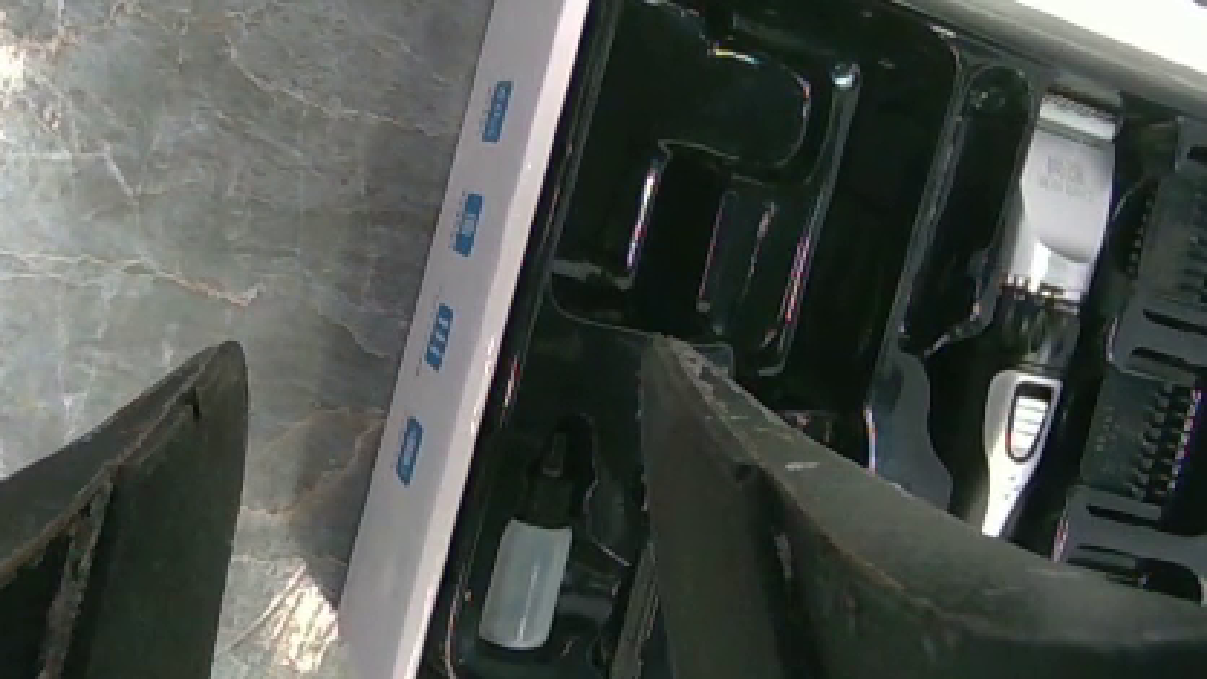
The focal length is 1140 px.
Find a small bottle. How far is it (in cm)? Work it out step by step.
Position in the image: (532, 556)
Edges: (509, 649), (563, 433)
Apparent span = √((563 − 509)² + (649 − 433)²) = 223 px
Physical span ≈ 5.5 cm
Distance = focal length × physical span / apparent span = 1140 × 5.5 / 223 = 28.1 cm
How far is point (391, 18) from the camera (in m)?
0.305
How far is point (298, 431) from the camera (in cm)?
31.0
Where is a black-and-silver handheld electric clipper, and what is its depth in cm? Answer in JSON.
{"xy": [1064, 189], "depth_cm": 32.4}
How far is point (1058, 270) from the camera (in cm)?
32.0
